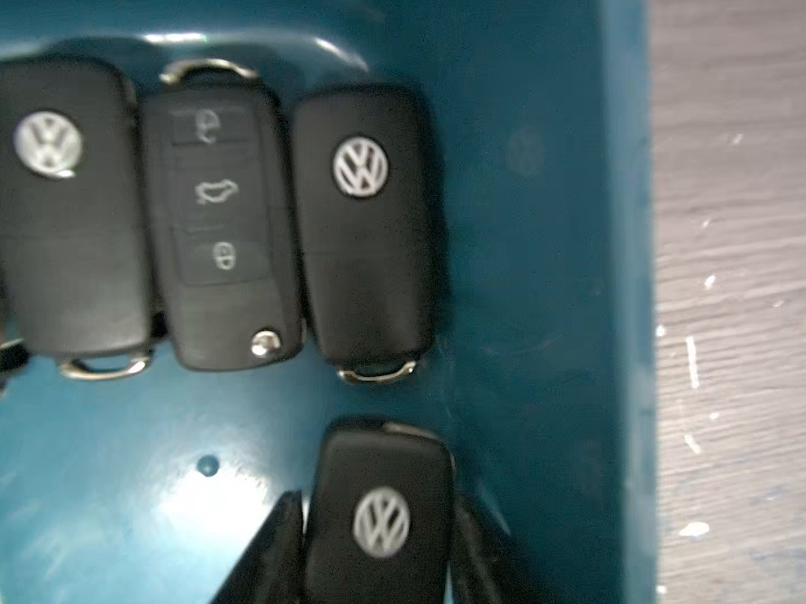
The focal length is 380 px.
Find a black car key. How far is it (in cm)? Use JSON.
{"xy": [209, 124], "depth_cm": 7.5}
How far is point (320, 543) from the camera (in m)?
0.072
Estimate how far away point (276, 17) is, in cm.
9.0
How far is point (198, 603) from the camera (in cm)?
10.9
